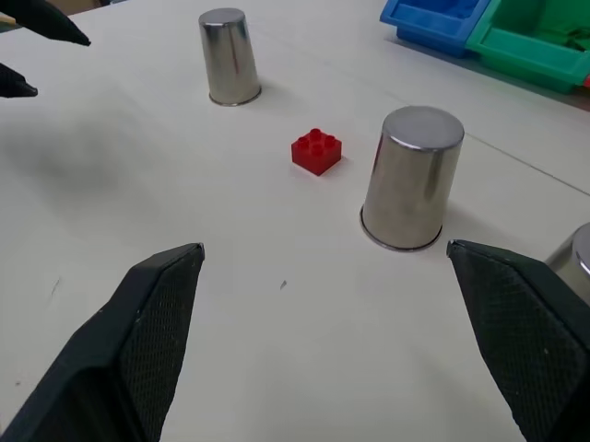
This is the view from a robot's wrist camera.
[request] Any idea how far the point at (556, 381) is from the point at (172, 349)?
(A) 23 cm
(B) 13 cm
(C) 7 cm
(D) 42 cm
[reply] C
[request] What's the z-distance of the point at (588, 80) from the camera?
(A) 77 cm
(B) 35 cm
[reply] B
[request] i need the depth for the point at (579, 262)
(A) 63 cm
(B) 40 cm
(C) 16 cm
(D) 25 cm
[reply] C
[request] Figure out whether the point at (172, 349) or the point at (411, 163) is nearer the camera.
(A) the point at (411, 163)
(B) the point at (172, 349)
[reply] B
